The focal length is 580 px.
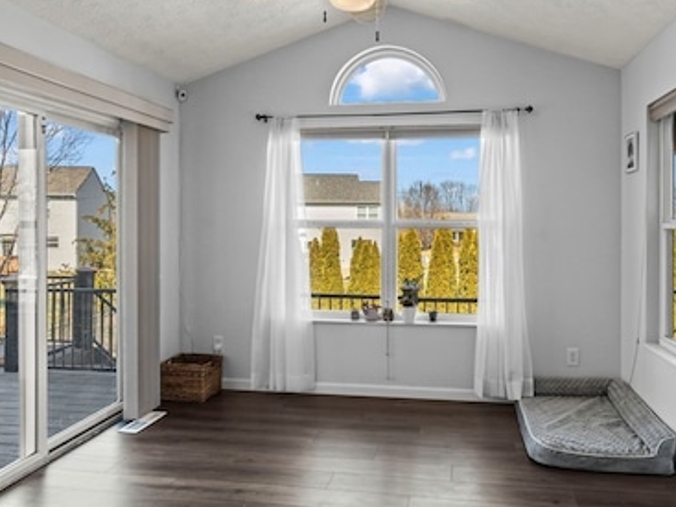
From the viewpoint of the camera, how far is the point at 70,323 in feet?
12.6

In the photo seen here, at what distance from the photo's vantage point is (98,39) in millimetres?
3763

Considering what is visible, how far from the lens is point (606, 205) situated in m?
4.23

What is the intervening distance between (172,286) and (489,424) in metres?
2.75

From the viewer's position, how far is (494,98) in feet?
14.3

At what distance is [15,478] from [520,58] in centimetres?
426

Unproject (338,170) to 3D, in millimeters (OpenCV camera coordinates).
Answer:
(13, -692, 4788)

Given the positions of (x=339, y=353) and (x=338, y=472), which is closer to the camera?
(x=338, y=472)

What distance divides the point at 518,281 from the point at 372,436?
1.57 metres

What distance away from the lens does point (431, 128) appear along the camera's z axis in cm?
453

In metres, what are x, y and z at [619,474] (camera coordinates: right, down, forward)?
(1.56, 1.22, 3.09)

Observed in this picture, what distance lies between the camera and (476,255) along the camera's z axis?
14.9ft

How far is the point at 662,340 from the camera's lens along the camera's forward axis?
3623 mm

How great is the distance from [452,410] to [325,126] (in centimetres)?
243

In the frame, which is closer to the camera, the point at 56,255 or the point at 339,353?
the point at 56,255

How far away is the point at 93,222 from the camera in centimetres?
399

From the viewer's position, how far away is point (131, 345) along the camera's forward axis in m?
4.30

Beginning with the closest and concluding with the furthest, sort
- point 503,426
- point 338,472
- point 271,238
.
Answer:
point 338,472 < point 503,426 < point 271,238

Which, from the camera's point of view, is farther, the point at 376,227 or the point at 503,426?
the point at 376,227

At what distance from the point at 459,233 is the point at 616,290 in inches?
49.9

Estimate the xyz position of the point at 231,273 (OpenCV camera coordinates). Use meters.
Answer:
(-0.88, 0.16, 4.93)

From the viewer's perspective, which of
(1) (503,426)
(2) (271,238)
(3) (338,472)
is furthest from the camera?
(2) (271,238)

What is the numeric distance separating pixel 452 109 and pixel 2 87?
116 inches
